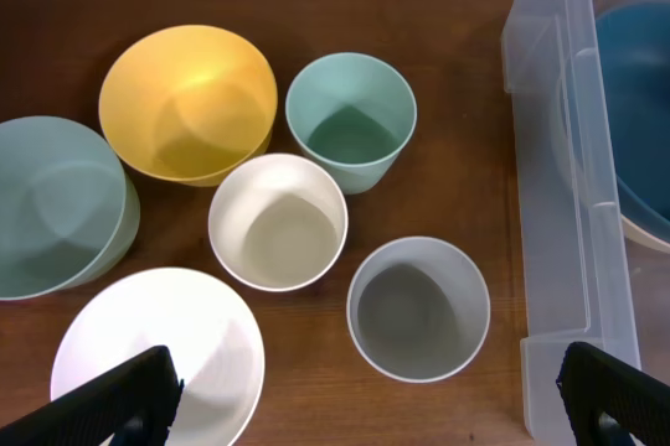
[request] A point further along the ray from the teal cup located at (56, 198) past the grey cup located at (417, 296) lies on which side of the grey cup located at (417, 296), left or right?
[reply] right
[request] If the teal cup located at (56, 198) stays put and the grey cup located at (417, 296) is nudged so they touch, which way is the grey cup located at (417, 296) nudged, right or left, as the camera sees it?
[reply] left
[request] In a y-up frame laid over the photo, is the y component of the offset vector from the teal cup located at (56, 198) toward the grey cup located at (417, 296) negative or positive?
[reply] negative
